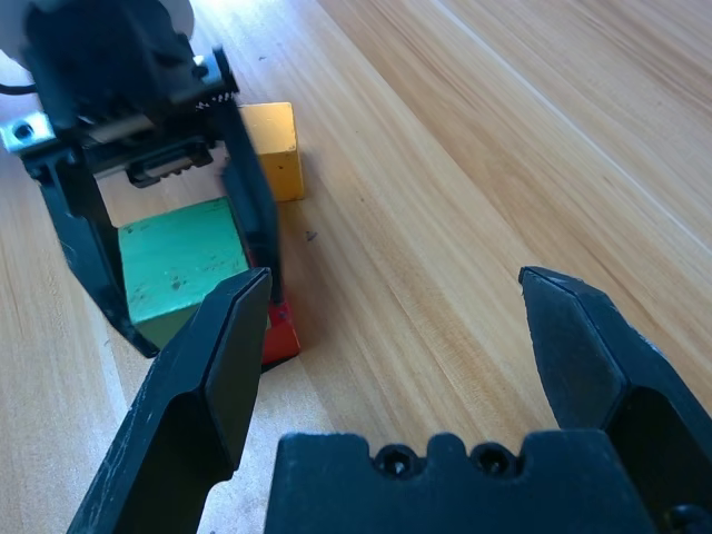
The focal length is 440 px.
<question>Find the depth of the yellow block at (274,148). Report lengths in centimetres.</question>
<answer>about 23.1 cm</answer>
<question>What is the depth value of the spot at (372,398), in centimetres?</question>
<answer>about 20.5 cm</answer>
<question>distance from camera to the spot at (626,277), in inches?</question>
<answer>about 9.3 in</answer>
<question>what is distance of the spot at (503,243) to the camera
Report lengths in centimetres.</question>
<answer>about 24.8 cm</answer>
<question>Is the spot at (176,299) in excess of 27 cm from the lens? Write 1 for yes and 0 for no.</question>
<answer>0</answer>
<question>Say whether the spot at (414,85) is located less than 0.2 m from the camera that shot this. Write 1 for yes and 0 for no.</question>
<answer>0</answer>
